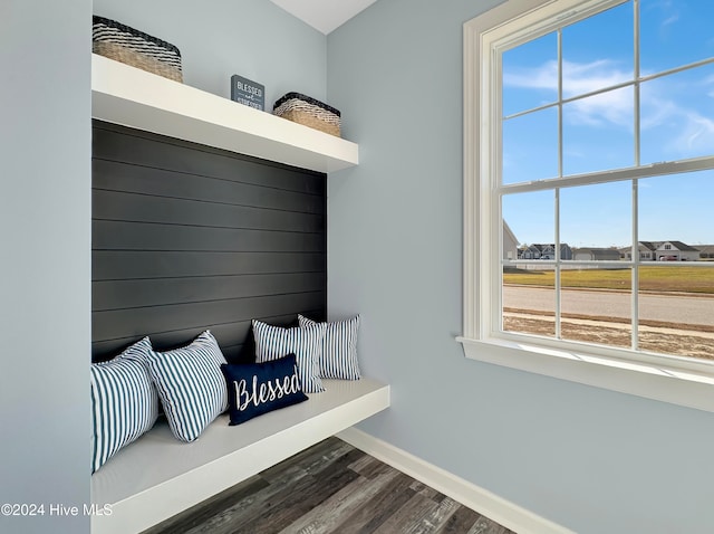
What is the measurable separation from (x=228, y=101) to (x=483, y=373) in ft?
5.93

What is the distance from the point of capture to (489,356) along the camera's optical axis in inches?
63.5

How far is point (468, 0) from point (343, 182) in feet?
3.89

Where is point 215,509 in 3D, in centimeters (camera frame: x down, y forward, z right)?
(119, 164, -69)

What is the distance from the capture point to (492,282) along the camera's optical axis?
5.56 ft

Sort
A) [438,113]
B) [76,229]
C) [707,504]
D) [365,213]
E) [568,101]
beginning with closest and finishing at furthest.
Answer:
[76,229] < [707,504] < [568,101] < [438,113] < [365,213]

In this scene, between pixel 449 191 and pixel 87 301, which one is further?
pixel 449 191

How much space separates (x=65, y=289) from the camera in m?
0.89

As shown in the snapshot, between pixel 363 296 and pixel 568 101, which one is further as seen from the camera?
pixel 363 296

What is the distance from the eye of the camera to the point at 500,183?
66.7 inches

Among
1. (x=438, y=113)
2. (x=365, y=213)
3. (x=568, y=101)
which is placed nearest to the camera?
(x=568, y=101)

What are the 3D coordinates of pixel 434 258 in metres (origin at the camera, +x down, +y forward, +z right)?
(-0.05, 1.84, 0.43)

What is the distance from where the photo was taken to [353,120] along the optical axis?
223 centimetres

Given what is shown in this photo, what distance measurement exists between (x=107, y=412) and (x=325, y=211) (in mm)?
1679

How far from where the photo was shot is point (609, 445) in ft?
4.32

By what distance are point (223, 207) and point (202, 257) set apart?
31cm

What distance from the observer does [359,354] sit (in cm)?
222

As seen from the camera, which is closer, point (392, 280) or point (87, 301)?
point (87, 301)

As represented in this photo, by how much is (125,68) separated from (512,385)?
6.91 ft

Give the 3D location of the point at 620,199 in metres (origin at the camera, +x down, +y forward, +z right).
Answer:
(-0.28, 1.37, 1.09)

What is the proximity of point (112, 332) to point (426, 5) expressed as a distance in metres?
2.32

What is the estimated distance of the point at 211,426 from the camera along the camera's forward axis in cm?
158

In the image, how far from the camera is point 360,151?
2182 millimetres
